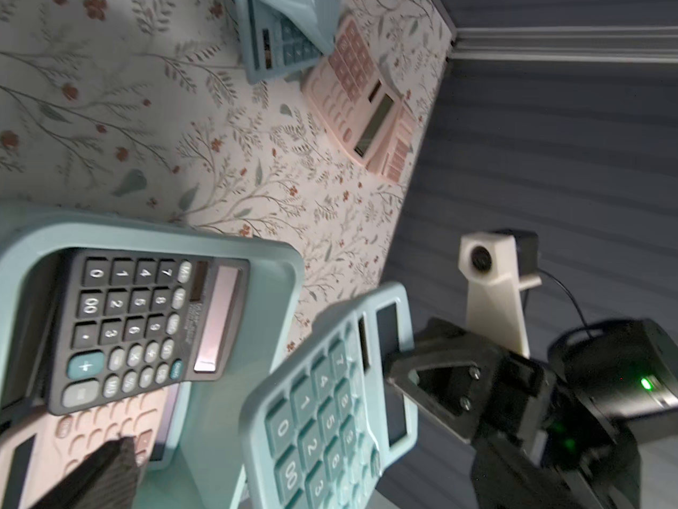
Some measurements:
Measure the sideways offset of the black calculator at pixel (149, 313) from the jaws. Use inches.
Looks like 4.5 in left.

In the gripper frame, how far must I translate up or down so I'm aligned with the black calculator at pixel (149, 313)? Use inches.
You'd move 2.9 in down.

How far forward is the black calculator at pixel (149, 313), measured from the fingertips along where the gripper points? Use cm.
Approx. 16.2 cm.

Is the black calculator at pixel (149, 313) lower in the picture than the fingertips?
No.

